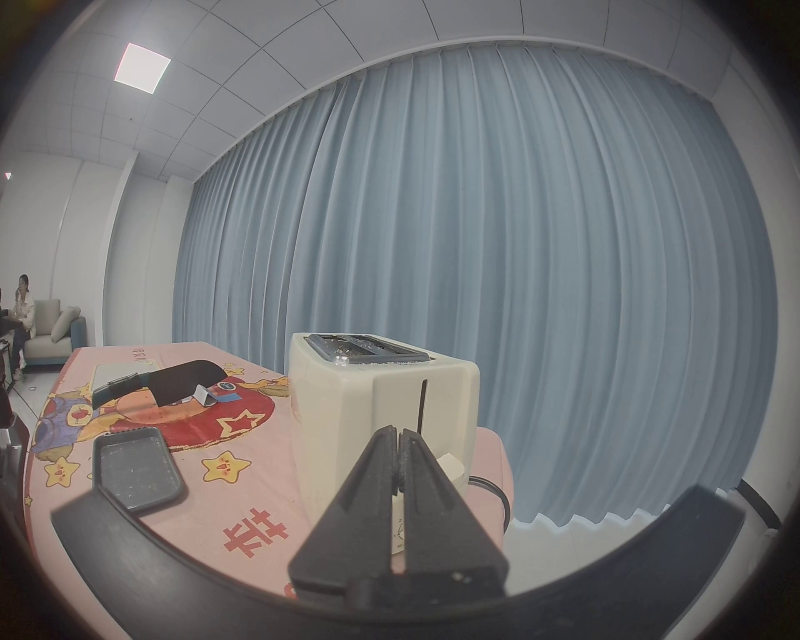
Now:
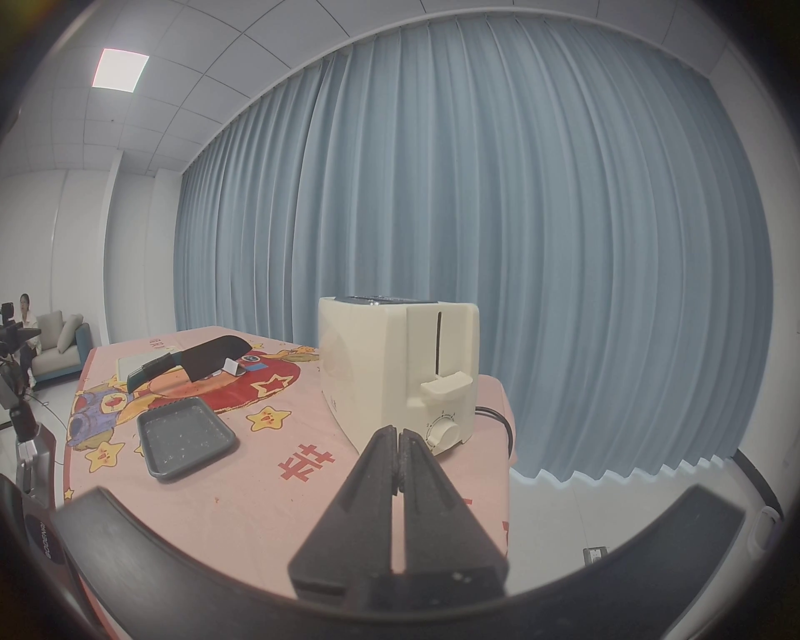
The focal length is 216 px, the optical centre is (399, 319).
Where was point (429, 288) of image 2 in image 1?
[427, 323]
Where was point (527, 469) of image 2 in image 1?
[523, 515]
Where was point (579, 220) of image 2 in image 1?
[587, 254]
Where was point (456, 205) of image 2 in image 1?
[459, 235]
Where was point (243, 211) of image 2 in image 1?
[247, 227]
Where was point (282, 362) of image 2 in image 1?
[258, 394]
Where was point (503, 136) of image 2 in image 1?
[510, 166]
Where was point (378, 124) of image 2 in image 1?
[386, 150]
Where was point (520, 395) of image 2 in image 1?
[519, 438]
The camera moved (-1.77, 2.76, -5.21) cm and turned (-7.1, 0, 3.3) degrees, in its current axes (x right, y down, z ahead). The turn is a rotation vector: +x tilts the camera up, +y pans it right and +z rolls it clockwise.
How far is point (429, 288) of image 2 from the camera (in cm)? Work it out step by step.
Same point in image 1: (427, 323)
Lens distortion: small
With the camera's turn undone = (427, 323) rotated by (7.1, 0, -3.3) degrees = (427, 295)
Disparity in y = 295 − 288 = 7 px, too small to triangulate
Depth by eye ≈ 93.8 cm
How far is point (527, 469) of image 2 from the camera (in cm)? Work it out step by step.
Same point in image 1: (523, 515)
Lens distortion: too large to triangulate
Depth by eye ≈ 89.6 cm
